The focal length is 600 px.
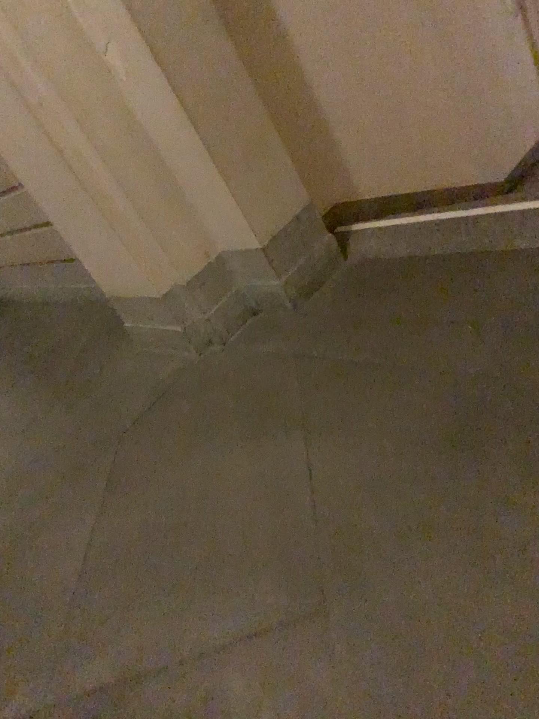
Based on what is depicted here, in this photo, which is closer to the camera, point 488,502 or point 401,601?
point 401,601

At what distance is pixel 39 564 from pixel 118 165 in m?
1.54

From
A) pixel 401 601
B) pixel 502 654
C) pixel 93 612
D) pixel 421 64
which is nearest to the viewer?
pixel 502 654

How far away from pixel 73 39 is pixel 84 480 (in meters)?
1.68

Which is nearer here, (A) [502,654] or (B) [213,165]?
(A) [502,654]

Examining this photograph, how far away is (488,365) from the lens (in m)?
1.76

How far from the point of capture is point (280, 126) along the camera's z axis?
9.68 feet

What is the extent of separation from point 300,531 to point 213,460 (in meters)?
0.54

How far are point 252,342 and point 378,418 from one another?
3.06 ft

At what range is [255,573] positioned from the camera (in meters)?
1.56

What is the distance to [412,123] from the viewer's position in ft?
11.8

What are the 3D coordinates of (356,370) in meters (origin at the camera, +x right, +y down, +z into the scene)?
(0.31, 0.07, 2.07)

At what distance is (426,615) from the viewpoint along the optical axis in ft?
4.06

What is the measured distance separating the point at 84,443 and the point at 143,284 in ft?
2.50

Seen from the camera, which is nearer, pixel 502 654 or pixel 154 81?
pixel 502 654

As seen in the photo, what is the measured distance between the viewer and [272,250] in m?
2.56

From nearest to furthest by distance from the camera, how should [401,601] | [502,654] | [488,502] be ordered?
[502,654] < [401,601] < [488,502]

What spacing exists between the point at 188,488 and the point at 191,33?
1.65m

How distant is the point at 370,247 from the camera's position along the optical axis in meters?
2.78

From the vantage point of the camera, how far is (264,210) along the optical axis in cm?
250

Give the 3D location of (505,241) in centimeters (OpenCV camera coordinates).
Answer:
(93, -43, 232)

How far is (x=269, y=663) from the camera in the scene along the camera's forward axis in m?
1.33

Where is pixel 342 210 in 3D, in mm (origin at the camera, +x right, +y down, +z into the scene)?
(403, -762, 3211)
